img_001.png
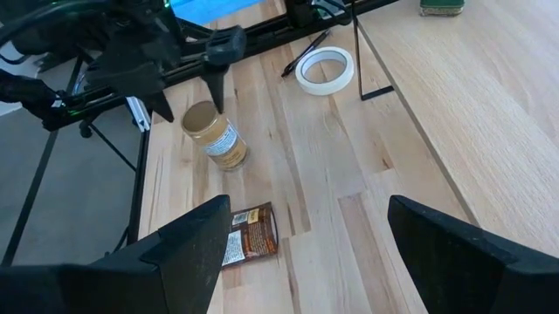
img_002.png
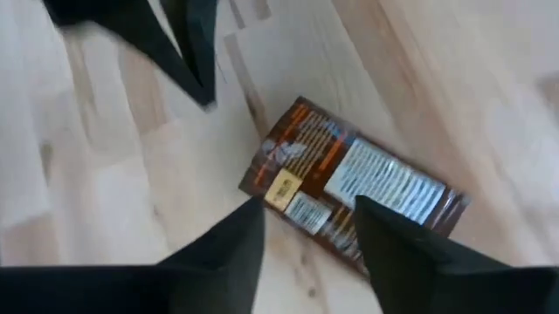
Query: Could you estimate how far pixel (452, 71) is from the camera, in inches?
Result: 7.3 inches
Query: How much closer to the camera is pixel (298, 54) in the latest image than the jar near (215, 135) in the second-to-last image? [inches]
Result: 6.9 inches
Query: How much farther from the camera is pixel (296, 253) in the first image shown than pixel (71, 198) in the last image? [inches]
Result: 5.7 inches
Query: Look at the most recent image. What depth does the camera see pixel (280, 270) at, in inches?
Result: 7.3 inches
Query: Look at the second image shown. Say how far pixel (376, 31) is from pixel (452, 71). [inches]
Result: 2.3 inches
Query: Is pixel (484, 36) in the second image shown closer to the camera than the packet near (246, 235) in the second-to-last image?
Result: Yep
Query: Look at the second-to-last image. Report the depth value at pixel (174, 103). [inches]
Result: 23.3 inches
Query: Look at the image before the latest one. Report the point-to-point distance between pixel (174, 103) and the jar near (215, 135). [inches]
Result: 10.5 inches
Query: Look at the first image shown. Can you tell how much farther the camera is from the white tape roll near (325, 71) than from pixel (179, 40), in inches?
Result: 8.5 inches
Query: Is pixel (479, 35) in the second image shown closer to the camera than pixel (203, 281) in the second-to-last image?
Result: Nope
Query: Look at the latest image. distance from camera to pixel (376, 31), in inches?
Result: 7.9 inches
